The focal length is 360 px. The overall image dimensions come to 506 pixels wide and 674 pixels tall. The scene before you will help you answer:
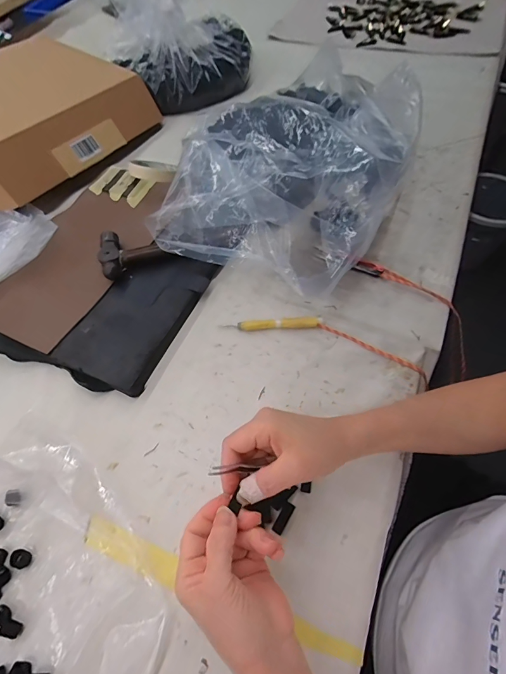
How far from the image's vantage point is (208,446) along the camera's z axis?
1.246 feet

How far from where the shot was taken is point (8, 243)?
20.50 inches

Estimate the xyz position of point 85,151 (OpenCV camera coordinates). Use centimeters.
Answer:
(-29.4, -32.6, 63.8)

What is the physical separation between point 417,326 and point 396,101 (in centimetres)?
32.7

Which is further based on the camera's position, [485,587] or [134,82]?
[134,82]

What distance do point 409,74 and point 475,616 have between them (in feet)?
1.977

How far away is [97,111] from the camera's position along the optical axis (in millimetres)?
661

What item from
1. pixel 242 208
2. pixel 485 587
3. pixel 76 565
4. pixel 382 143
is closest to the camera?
pixel 485 587

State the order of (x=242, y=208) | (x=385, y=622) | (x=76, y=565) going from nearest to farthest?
(x=76, y=565) → (x=385, y=622) → (x=242, y=208)

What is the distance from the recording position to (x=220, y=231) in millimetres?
492

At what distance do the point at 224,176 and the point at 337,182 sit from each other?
172mm

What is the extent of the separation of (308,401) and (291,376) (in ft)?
0.120

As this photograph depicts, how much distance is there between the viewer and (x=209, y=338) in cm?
45.3

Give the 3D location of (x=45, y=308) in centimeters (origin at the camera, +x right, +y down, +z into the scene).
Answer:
(-27.3, -3.7, 47.0)

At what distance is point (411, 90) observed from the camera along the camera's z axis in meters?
0.501

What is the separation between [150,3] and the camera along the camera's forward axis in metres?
0.775

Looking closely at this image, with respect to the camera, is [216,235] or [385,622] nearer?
[385,622]

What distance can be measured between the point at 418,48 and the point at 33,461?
123.2 centimetres

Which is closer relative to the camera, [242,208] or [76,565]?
[76,565]

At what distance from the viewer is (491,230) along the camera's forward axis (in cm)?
132.5

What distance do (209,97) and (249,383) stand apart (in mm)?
696

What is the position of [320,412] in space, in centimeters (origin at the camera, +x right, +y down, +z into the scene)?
(7.4, 8.4, 39.7)

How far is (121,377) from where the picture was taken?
0.407 m
